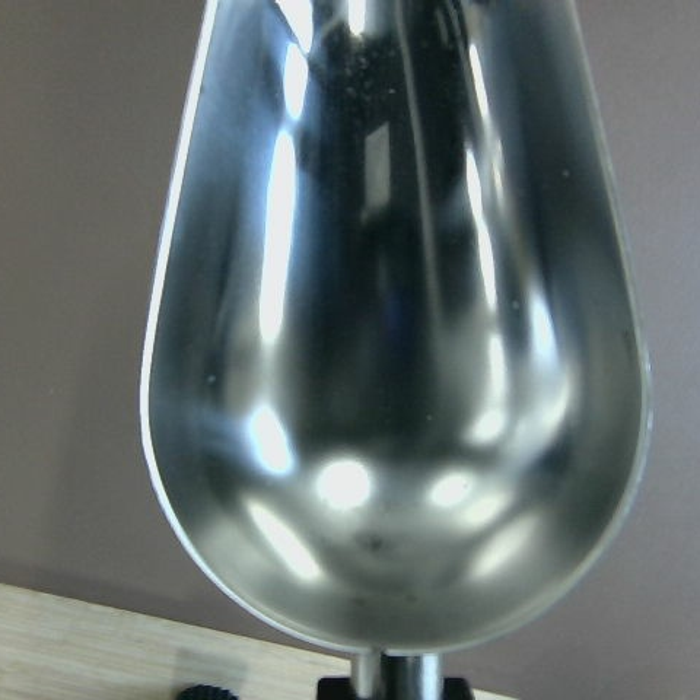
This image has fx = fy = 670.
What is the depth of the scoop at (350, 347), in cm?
13.3
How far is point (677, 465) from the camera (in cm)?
34.4
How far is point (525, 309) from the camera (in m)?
0.136
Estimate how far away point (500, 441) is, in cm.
14.0
